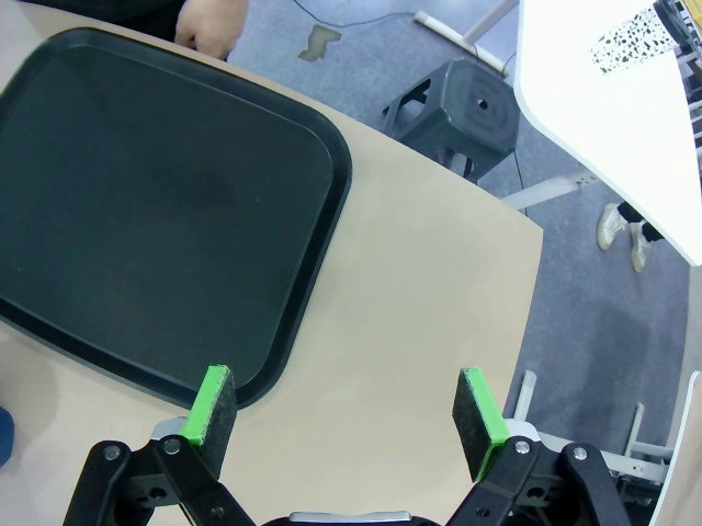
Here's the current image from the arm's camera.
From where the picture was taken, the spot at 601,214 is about 65.7 inches away.
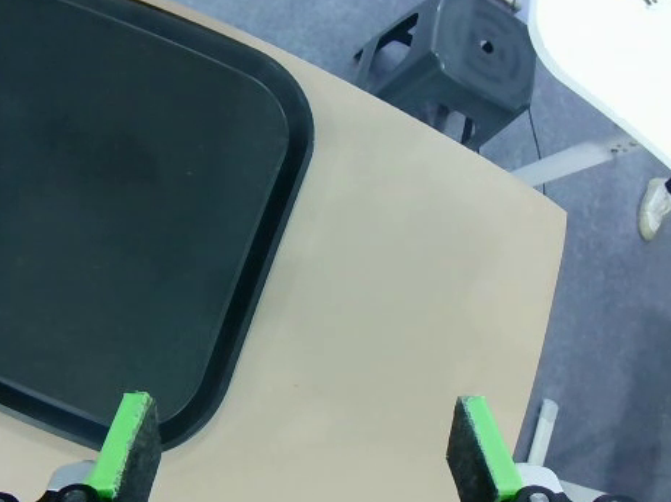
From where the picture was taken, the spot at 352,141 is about 14.4 inches away.
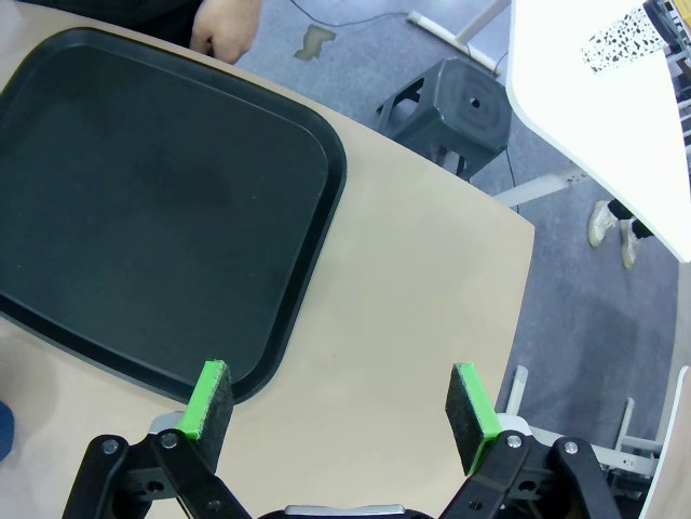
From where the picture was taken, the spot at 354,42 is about 50.7 inches away.
